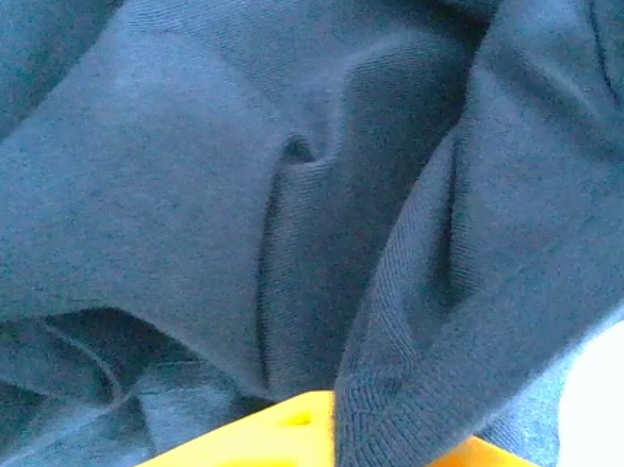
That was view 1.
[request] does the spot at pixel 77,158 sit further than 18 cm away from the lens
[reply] No
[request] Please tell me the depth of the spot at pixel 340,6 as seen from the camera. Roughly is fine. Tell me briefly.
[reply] Roughly 14 cm.
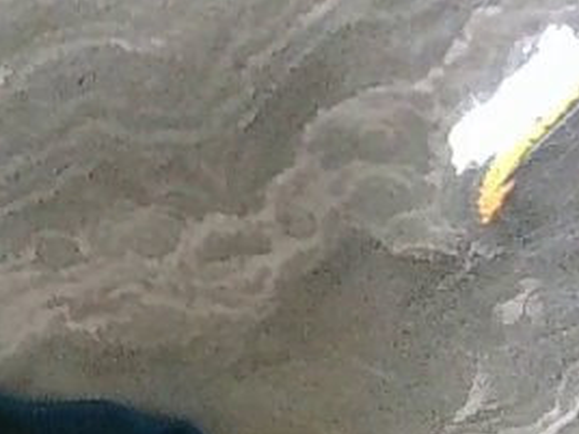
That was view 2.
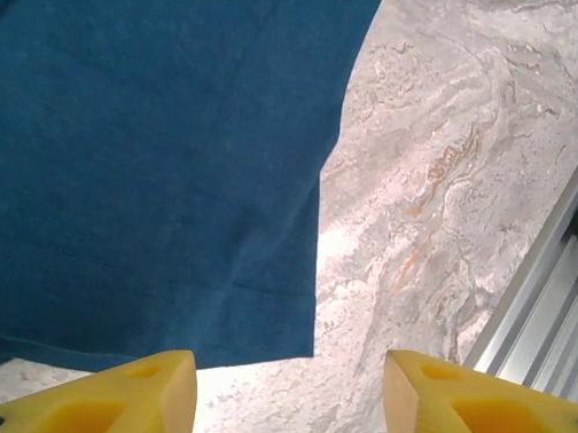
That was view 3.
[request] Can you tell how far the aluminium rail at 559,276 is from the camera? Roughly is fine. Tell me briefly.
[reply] Looks like 30 cm.
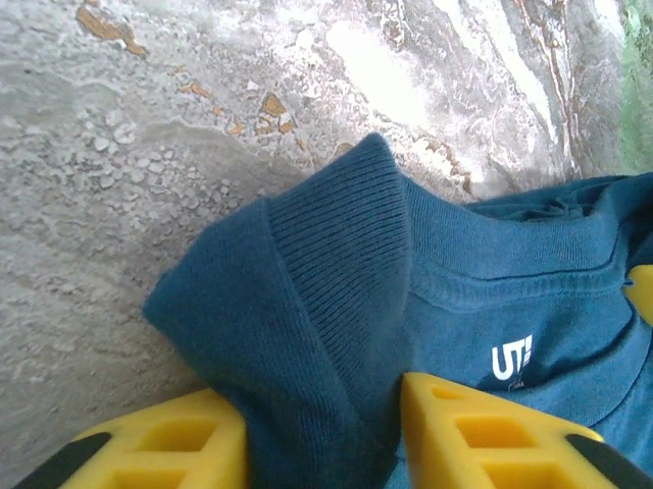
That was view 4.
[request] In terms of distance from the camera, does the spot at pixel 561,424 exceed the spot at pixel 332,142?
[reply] No
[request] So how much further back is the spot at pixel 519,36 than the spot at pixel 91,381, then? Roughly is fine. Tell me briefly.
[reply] Roughly 7 cm farther from the camera.
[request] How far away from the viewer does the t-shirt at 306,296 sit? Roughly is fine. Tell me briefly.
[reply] I'd estimate 7 cm.
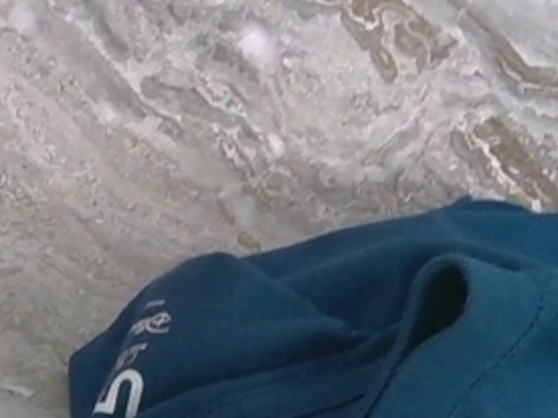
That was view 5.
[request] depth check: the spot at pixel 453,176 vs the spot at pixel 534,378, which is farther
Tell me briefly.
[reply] The spot at pixel 453,176, by depth.
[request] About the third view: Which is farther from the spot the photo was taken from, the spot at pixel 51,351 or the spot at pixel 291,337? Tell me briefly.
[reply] The spot at pixel 291,337, it's more distant.
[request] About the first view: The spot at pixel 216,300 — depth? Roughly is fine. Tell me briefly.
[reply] That's 11 cm.
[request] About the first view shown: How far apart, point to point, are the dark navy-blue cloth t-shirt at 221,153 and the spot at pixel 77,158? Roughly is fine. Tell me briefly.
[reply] Approximately 3 cm.
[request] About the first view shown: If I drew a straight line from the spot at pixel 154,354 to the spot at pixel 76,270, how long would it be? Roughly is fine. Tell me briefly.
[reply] Somewhere around 3 cm.
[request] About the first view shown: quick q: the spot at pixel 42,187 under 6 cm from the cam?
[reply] No
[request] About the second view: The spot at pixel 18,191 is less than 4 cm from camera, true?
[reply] No
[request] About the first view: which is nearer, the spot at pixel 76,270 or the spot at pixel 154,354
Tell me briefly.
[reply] Should be the spot at pixel 76,270.
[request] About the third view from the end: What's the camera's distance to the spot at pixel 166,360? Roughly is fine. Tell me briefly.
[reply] It's about 8 cm away.
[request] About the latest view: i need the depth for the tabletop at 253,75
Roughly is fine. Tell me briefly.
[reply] Estimated at 31 cm.
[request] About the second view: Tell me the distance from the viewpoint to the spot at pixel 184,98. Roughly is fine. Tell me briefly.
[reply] I'd estimate 8 cm.
